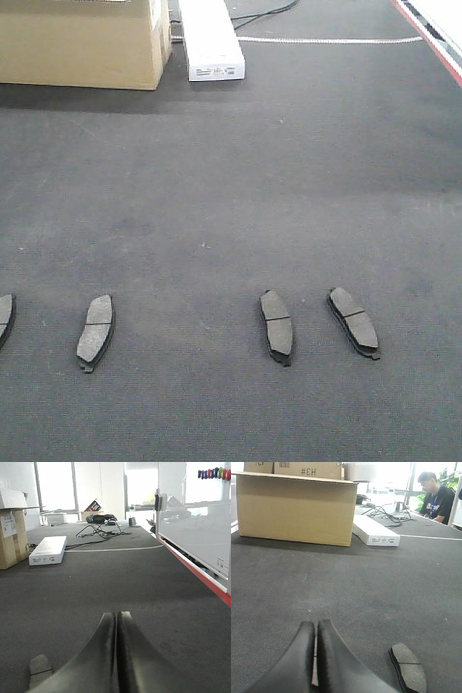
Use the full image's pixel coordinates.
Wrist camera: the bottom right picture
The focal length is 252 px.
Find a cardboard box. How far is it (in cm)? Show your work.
Pixel: (295, 509)
Endpoints: (237, 503), (353, 514)
Span in the image = sqrt((353 - 237)^2 + (514 - 503)^2) = 117 px
Physical span ≈ 45.2 cm
Depth = focal length * physical span / span in the image = 252 * 45.2 / 117 = 97.4 cm
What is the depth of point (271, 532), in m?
1.018
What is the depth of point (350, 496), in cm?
94.2
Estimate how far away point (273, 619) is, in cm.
46.6
